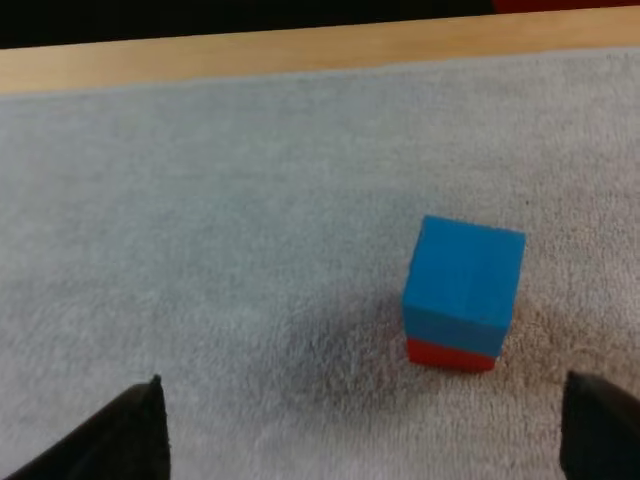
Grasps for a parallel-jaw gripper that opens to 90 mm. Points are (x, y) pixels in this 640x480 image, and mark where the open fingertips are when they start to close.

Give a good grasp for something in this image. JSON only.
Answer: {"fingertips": [[388, 282], [539, 314]]}

